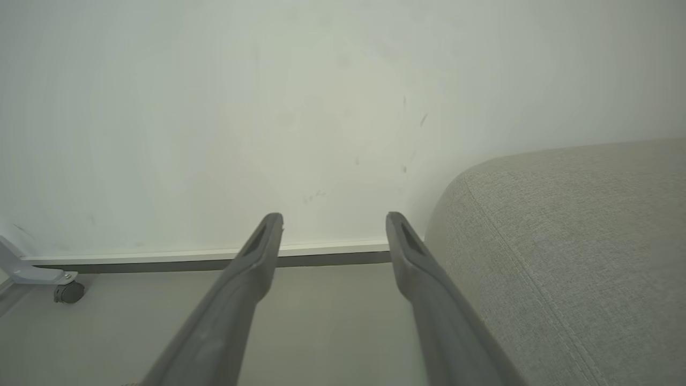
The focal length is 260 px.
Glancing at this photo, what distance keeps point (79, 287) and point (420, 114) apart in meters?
0.924

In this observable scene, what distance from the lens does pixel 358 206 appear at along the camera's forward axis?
0.552 meters

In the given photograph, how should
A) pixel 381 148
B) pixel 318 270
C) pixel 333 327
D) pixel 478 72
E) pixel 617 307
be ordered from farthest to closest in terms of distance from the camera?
1. pixel 318 270
2. pixel 333 327
3. pixel 381 148
4. pixel 478 72
5. pixel 617 307

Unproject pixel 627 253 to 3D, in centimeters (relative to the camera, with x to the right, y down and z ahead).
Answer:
(20.3, 3.0, 17.8)

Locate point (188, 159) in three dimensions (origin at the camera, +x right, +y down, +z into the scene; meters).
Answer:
(-0.311, -0.107, 0.518)

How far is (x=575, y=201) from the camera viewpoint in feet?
0.754

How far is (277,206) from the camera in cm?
56.7

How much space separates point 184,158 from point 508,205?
560 millimetres

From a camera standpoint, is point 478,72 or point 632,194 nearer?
point 632,194

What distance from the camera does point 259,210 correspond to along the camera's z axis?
1.905ft

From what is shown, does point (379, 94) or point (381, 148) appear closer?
point (379, 94)

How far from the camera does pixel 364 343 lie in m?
0.495

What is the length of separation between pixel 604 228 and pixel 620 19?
0.362 metres

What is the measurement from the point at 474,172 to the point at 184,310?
68.0cm

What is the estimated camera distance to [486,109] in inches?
16.64

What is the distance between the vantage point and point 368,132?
18.13 inches

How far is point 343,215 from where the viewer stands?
0.570m
